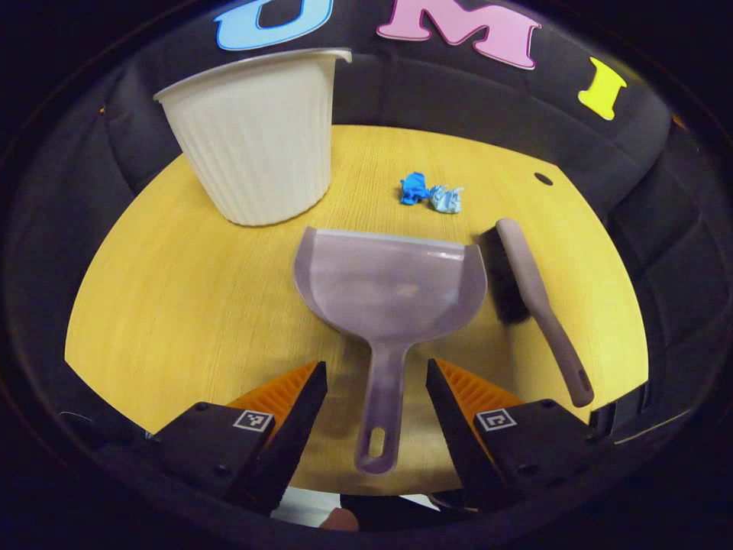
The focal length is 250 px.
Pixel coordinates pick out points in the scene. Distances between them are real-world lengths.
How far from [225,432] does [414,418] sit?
0.147m

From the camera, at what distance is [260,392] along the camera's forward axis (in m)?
0.098

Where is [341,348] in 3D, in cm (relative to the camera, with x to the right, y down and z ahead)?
(-2.0, 6.7, 18.7)

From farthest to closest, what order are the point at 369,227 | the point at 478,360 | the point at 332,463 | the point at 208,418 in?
1. the point at 369,227
2. the point at 478,360
3. the point at 332,463
4. the point at 208,418

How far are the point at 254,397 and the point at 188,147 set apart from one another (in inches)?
8.49

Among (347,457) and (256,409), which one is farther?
(347,457)

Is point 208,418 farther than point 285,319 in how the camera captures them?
No

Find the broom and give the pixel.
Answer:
[533,299]

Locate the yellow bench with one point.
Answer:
(190,305)

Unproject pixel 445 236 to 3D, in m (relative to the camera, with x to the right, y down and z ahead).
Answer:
(0.087, -0.048, 0.256)

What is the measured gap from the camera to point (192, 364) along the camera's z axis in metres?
0.168

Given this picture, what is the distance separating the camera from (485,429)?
0.060 meters

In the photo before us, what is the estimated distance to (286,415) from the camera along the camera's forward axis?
0.080m

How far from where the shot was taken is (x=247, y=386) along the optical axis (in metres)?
0.164

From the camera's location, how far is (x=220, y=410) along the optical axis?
0.230 feet

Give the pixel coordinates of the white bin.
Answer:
(259, 138)

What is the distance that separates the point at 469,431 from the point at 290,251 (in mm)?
224

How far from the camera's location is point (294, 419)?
0.271ft

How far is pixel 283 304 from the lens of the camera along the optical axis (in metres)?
0.206

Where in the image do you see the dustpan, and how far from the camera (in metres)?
(388,287), 0.210 metres

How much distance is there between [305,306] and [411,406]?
0.426 ft
